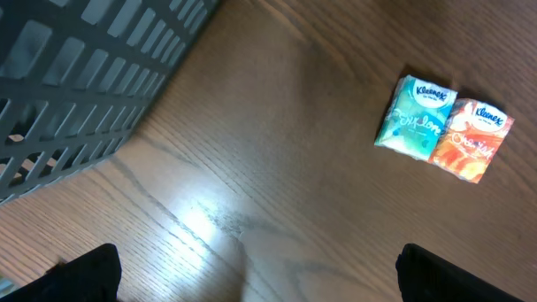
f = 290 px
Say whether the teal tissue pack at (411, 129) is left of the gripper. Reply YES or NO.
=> NO
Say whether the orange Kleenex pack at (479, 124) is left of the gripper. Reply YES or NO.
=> NO
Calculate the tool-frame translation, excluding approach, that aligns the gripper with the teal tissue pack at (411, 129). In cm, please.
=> right by 15.5 centimetres / down by 2.5 centimetres
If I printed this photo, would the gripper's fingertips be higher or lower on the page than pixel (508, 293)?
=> higher
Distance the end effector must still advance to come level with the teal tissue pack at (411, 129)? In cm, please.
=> 19.7 centimetres
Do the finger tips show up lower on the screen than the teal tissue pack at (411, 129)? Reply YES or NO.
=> YES
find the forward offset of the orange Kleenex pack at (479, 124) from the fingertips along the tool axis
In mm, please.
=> 195 millimetres
